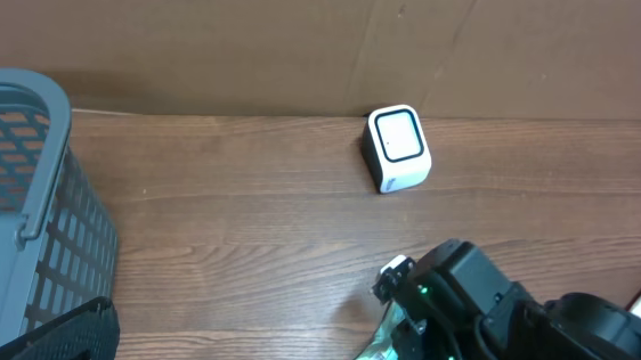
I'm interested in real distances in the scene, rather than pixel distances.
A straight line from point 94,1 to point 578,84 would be 806 mm long.
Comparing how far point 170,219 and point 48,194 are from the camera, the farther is point 170,219.
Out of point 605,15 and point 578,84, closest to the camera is point 605,15.
